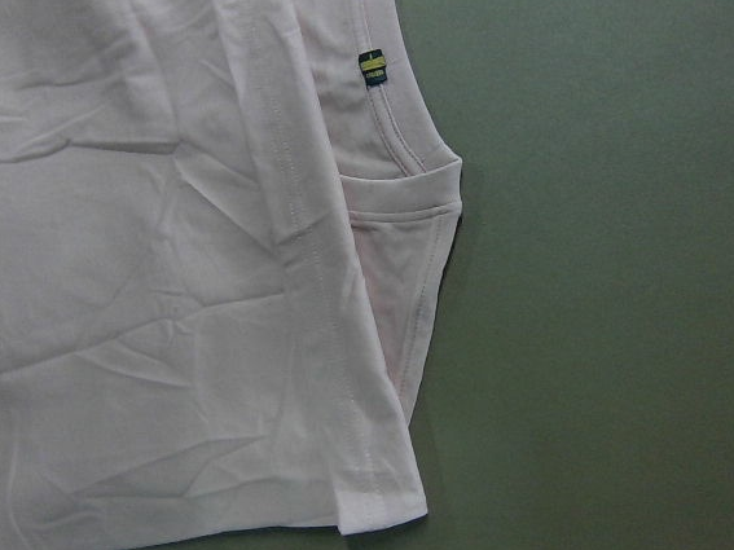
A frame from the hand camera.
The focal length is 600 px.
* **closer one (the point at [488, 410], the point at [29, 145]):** the point at [488, 410]
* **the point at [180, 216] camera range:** 0.317 metres
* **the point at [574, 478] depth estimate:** 0.250 metres
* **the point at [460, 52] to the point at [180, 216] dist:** 0.164 metres
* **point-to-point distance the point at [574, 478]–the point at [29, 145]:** 0.339 metres
